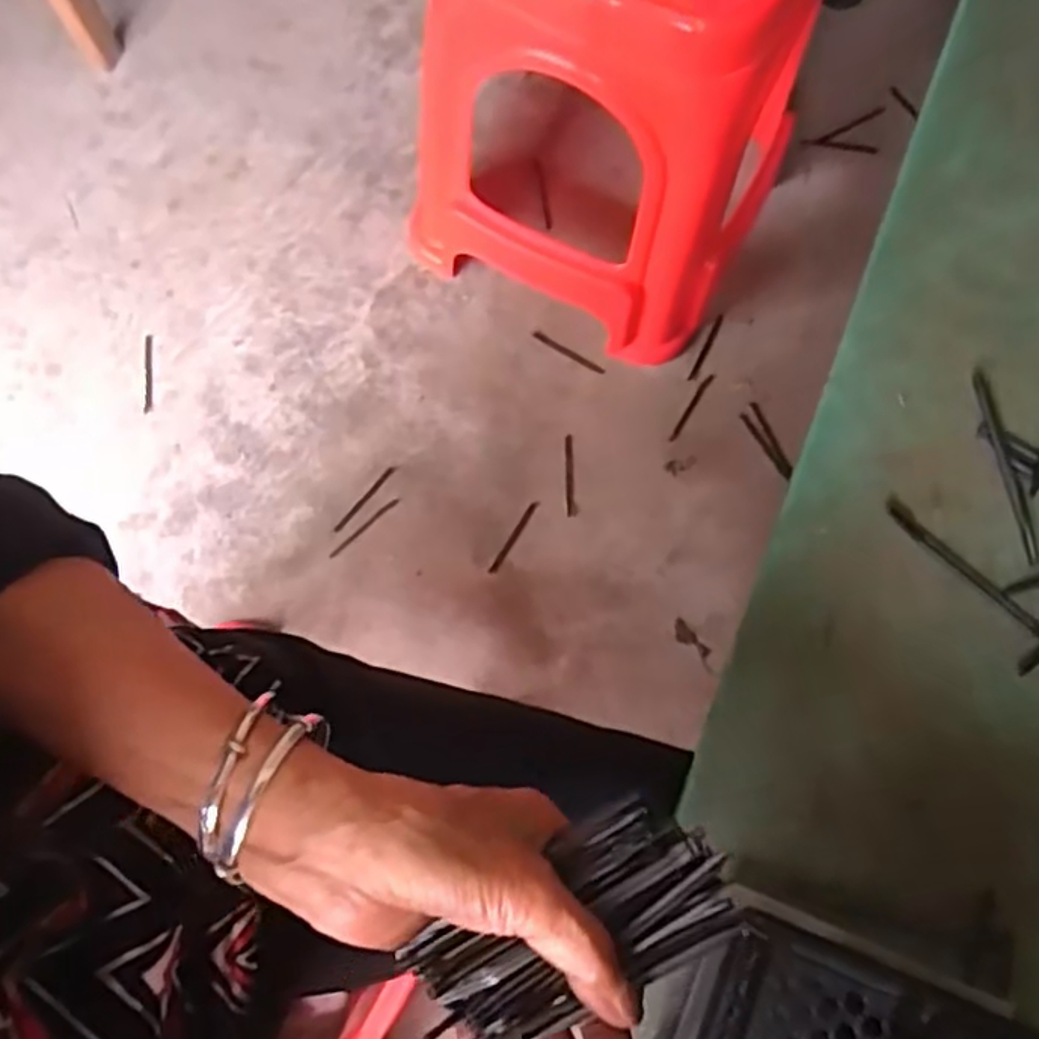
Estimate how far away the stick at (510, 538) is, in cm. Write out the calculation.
Edge pixels: (537, 502), (490, 573)
Real span ≈ 10.3 cm
Span in pixels = √((537 - 490)² + (573 - 502)²) = 85 px
Focal length ≈ 870 px
Depth = focal length · real span / span in pixels = 870 · 10.3 / 85 = 105.4 cm
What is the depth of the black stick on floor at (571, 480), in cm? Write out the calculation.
Edge pixels: (567, 435), (572, 517)
Real span ≈ 10.3 cm
Span in pixels = √((572 - 567)² + (517 - 435)²) = 82 px
Depth = focal length · real span / span in pixels = 870 · 10.3 / 82 = 109.3 cm
